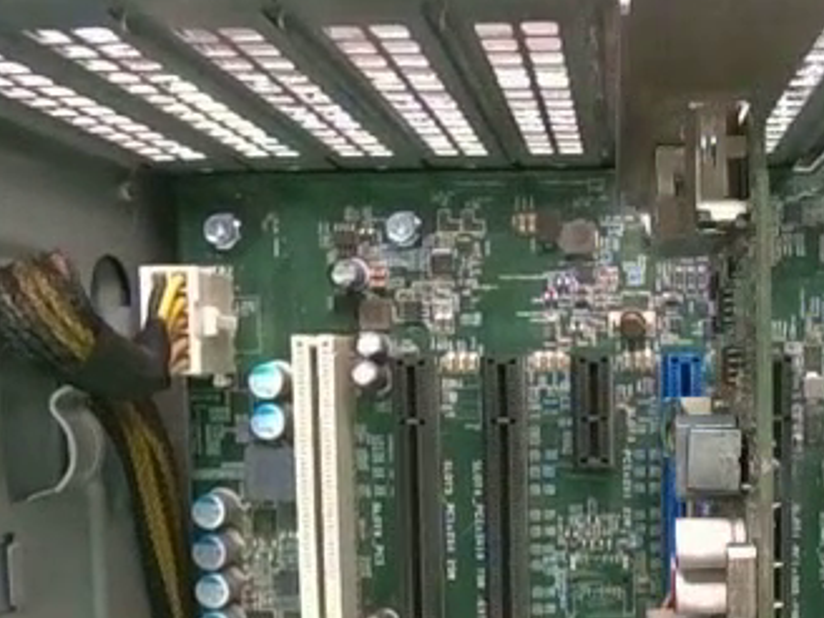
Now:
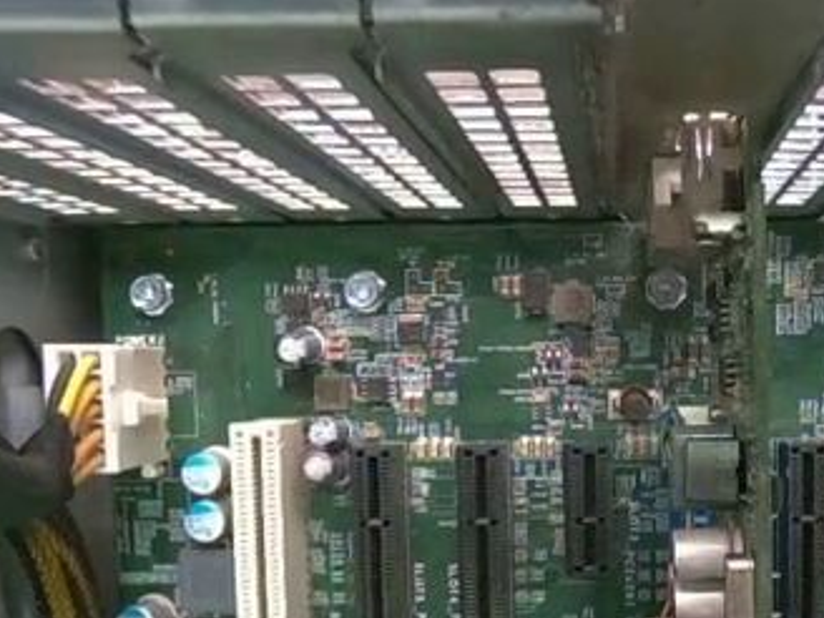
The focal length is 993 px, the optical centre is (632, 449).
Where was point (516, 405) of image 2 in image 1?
[531, 325]
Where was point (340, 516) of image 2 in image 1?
[381, 420]
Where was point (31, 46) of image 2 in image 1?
[196, 2]
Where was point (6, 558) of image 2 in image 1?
[108, 444]
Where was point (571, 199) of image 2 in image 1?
[579, 148]
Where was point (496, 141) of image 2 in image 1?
[523, 98]
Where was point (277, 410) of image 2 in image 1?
[329, 328]
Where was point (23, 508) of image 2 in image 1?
[138, 388]
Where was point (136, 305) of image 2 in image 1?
[209, 240]
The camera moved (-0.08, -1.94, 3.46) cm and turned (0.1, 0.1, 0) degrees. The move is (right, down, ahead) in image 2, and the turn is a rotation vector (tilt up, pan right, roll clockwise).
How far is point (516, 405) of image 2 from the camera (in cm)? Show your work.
Same point in image 1: (531, 325)
Lens distortion: small
Corrected for the turn = (531, 325) rotated by (-0.1, -0.1, 0) degrees = (529, 327)
Disparity in y = 327 - 405 = -78 px
Pixels from centre = 327 - 449 = -122 px
Depth = (focal length * move down - pixels from centre * move ahead) / disparity = (993 * (-1.94) - (-122) * 3.46) / (-78) = (-1926.42 - (-422.12)) / (-78) = -1504.3 / (-78) = 19.3 cm
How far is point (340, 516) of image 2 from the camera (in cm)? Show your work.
Same point in image 1: (381, 420)
Lens distortion: small
Corrected for the turn = (381, 420) rotated by (-0.1, -0.1, 0) degrees = (379, 422)
Disparity in y = 422 - 516 = -94 px
Pixels from centre = 422 - 449 = -27 px
Depth = (focal length * move down - pixels from centre * move ahead) / disparity = (993 * (-1.94) - (-27) * 3.46) / (-94) = (-1926.42 - (-93.42)) / (-94) = -1833 / (-94) = 19.5 cm
